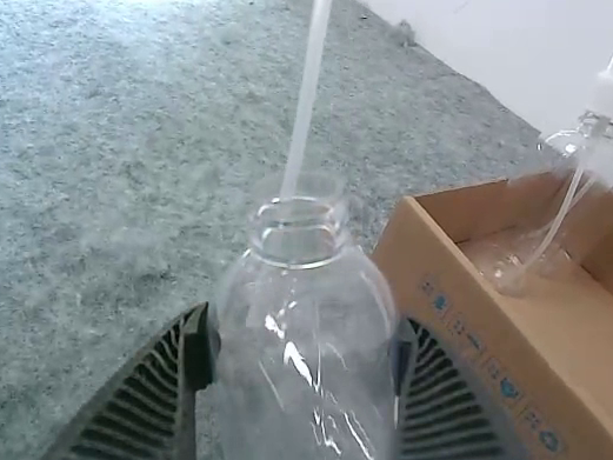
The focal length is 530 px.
Please compute the straight-line distance between the spot at (191,88) and the spot at (181,138). Report lengths in inches. Reply in plain English. -> Best guess: 2.4 in.
Please compute the straight-line distance between the spot at (85,46) and the spot at (465,7). Report lengths in inches. Reply in plain English. -> Best guess: 16.3 in.
Please compute the straight-line distance between the spot at (492,458) and the spot at (562,438). Report lengths in inches. Reply in plain English. -> Best guess: 5.7 in.
